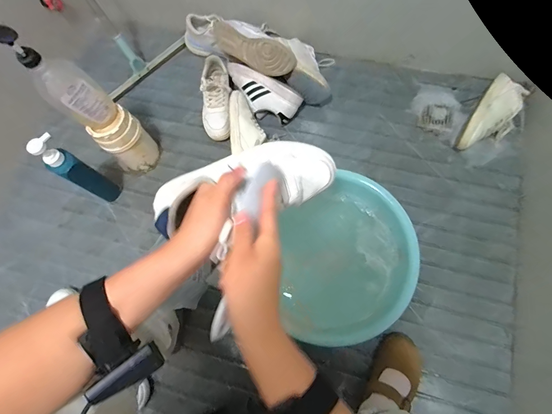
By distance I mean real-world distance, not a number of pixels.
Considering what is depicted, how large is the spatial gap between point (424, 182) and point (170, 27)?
3.171 feet

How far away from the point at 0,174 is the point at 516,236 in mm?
1486

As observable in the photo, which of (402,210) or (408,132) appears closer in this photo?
(402,210)

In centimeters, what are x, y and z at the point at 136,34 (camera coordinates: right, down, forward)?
(-47.3, -58.4, 102.8)

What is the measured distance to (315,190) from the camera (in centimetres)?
42.3

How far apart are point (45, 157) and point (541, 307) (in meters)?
1.125

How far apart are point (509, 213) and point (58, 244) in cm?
120.1

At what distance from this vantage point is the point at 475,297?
728 millimetres

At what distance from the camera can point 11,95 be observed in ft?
2.881

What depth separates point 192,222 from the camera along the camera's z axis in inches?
12.88

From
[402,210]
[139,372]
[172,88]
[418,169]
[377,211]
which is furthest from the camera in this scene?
[172,88]

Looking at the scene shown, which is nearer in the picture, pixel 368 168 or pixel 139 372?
pixel 139 372

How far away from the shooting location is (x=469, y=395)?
25.70 inches

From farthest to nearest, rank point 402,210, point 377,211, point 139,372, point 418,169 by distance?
point 418,169 → point 377,211 → point 402,210 → point 139,372

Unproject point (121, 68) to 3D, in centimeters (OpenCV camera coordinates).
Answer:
(-52.4, -47.0, 102.9)

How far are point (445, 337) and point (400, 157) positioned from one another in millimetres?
470

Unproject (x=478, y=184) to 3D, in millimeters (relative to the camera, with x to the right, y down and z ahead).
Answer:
(529, -58, 790)

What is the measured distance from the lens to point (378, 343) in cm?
70.7

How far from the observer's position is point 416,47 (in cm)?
86.5

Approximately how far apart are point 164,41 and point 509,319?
4.286 feet

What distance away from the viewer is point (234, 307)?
0.278 meters

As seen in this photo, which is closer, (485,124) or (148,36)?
(485,124)

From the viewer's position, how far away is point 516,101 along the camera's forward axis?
2.572 ft
